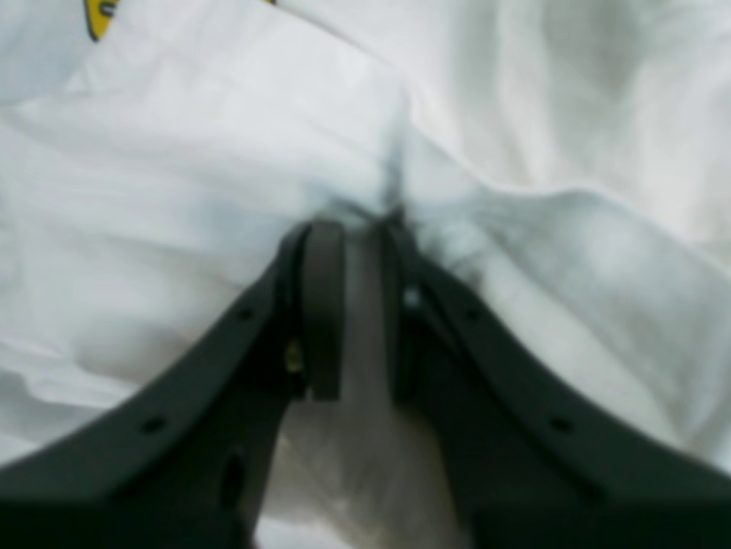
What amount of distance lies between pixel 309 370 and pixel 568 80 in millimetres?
110

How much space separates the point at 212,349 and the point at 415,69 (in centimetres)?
10.1

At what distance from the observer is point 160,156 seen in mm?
141

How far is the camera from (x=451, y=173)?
0.122 meters

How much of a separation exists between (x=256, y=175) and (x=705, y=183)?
13.2cm

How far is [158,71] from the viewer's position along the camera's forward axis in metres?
0.136

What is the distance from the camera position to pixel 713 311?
0.365 ft

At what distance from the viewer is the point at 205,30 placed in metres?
0.134

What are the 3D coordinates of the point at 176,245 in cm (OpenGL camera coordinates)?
(-6.6, 1.0, -14.5)

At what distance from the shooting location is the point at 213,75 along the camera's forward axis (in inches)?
5.23

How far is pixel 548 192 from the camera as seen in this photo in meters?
0.118

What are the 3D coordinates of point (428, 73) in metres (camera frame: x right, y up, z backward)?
(0.019, 0.061, -0.126)

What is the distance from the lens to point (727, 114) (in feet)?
0.379

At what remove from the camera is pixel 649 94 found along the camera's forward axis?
0.116 metres

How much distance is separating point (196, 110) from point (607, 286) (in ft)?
0.441

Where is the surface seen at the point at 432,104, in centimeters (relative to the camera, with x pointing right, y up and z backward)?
(2.0, 5.1, -12.6)

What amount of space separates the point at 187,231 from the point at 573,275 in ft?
0.405

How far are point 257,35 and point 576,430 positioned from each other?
13.7cm
